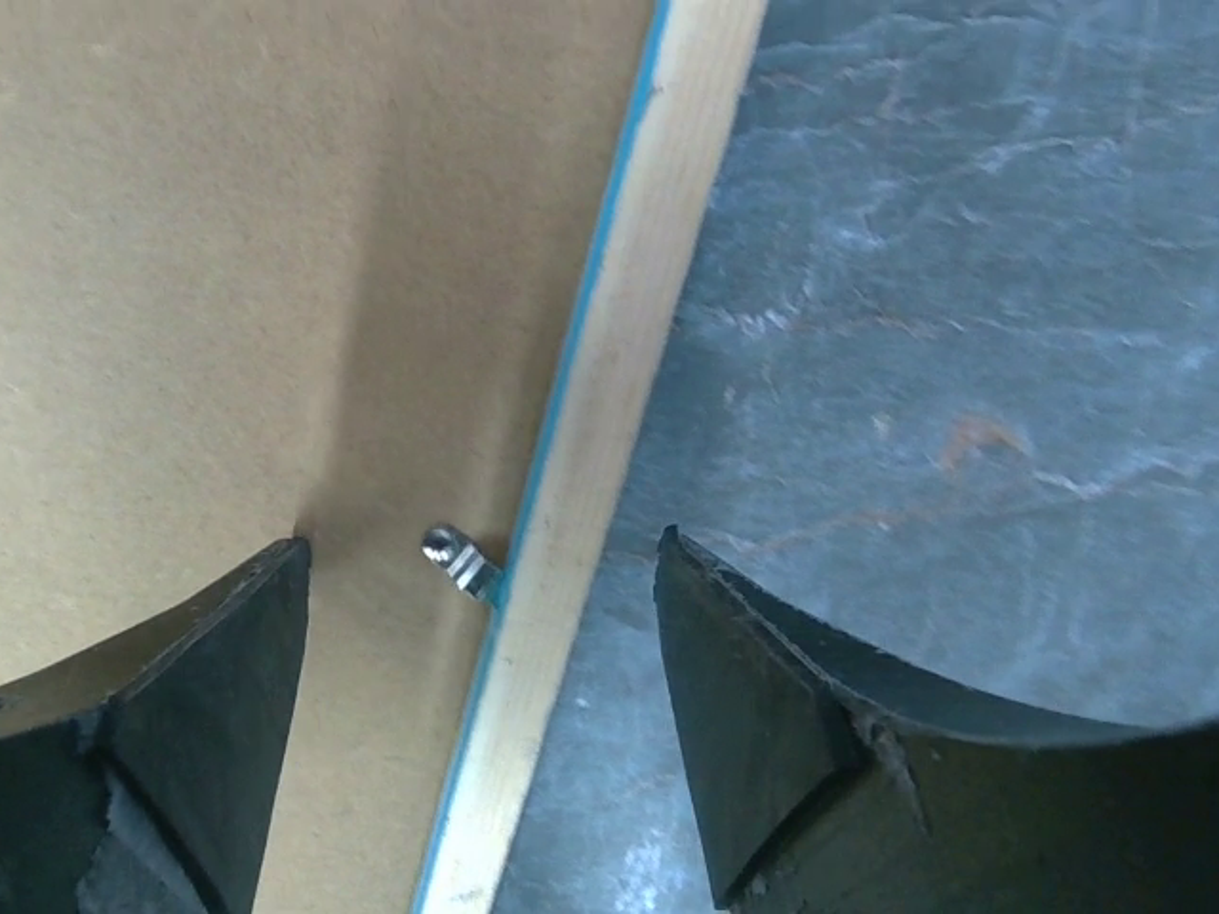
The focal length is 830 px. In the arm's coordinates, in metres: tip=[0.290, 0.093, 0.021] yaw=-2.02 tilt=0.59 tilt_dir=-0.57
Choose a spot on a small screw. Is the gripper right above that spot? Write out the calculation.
Small screw: at (450, 551)
Spot straight below the gripper: (474, 521)
Offset right in the picture ≈ -0.005 m
Offset up in the picture ≈ -0.006 m
Picture right, in the arm's axes = (cos(yaw), sin(yaw)) = (cos(-2.02), sin(-2.02)) = (-0.434, -0.901)
Picture up, in the arm's axes = (-sin(yaw), cos(yaw)) = (0.901, -0.434)
Move = offset right × picture right + offset up × picture up = -0.005 × (-0.434, -0.901) + (-0.006) × (0.901, -0.434) = (-0.003, 0.007) m
Goal = tip + move = (0.290, 0.093) + (-0.003, 0.007) = (0.287, 0.100) m
Distance to move = √((-0.003)² + 0.007²) = 0.008 m
Lined up (within 0.02 m)? 0.008 < 0.02, so yes
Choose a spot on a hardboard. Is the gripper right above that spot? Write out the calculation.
Hardboard: at (138, 256)
Spot straight below the gripper: (474, 521)
Offset right in the picture ≈ -0.059 m
Offset up in the picture ≈ 0.053 m
Picture right, in the arm's axes = (cos(yaw), sin(yaw)) = (cos(-2.02), sin(-2.02)) = (-0.434, -0.901)
Picture up, in the arm's axes = (-sin(yaw), cos(yaw)) = (0.901, -0.434)
Move = offset right × picture right + offset up × picture up = -0.059 × (-0.434, -0.901) + 0.053 × (0.901, -0.434) = (0.073, 0.030) m
Goal = tip + move = (0.290, 0.093) + (0.073, 0.030) = (0.363, 0.123) m
Distance to move = √(0.073² + 0.030²) = 0.079 m
Lined up (within 0.02 m)? 0.079 ≥ 0.02, so no
